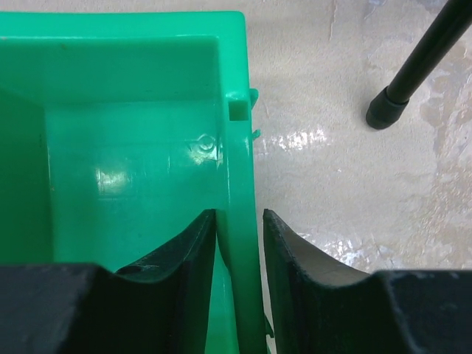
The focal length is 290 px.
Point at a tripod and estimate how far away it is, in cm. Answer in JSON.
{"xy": [453, 21], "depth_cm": 11.5}
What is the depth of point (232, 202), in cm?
11.2
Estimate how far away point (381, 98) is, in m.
0.163
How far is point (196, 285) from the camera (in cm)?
8.6
